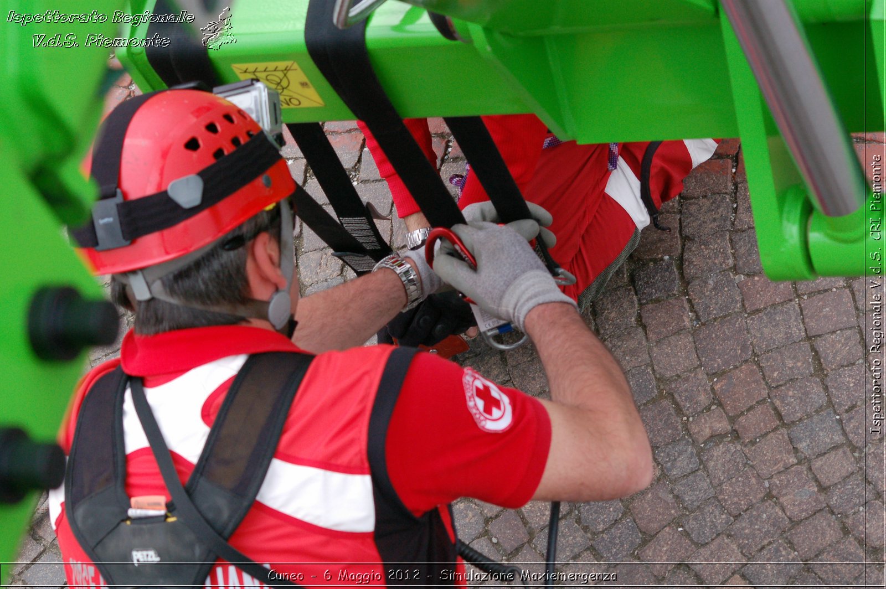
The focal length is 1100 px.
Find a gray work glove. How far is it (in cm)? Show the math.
Position in the image: (500, 270)
Opposite edges: (443, 240), (576, 308)
Apparent size = √((576 − 443)² + (308 − 240)²) = 149 px
Real size ≈ 18.6 cm
Distance from the camera = focal length × real size / apparent size = 1100 × 18.6 / 149 = 137.3 cm
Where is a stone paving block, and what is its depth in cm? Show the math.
Position in the image: (757, 526)
Opposite edges: (735, 541), (782, 511)
Apparent size = √((782 − 735)² + (541 − 511)²) = 56 px
Real size ≈ 8.5 cm
Distance from the camera = focal length × real size / apparent size = 1100 × 8.5 / 56 = 167.0 cm
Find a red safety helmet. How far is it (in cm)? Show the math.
Position in the image: (166, 160)
Opposite edges: (78, 240), (259, 127)
Apparent size = √((259 − 78)² + (240 − 127)²) = 213 px
Real size ≈ 22.4 cm
Distance from the camera = focal length × real size / apparent size = 1100 × 22.4 / 213 = 115.7 cm
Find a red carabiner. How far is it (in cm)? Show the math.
Position in the image: (456, 246)
Opposite edges: (432, 228), (475, 304)
Apparent size = √((475 − 432)² + (304 − 228)²) = 87 px
Real size ≈ 11.1 cm
Distance from the camera = focal length × real size / apparent size = 1100 × 11.1 / 87 = 140.3 cm
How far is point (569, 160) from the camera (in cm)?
161.9
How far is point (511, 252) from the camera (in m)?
1.38
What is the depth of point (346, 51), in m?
1.22
